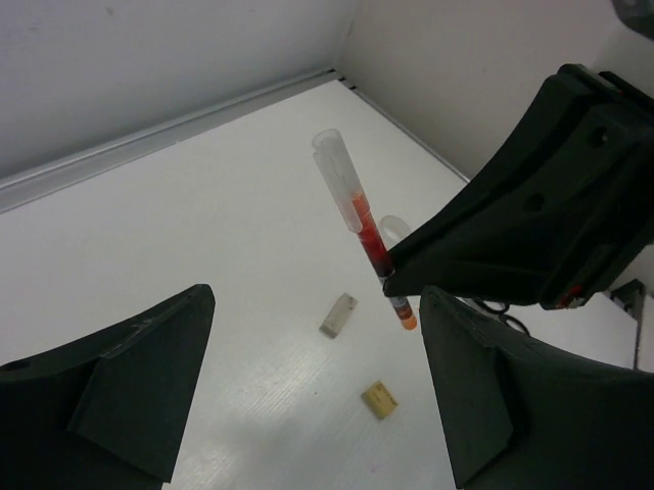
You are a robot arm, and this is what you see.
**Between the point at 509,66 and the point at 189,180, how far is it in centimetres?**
57 cm

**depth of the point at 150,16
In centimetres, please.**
45 cm

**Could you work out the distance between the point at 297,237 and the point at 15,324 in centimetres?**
29 cm

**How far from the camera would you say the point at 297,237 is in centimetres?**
51 cm

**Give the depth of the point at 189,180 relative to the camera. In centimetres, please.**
50 cm

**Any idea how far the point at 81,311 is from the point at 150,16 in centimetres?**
34 cm

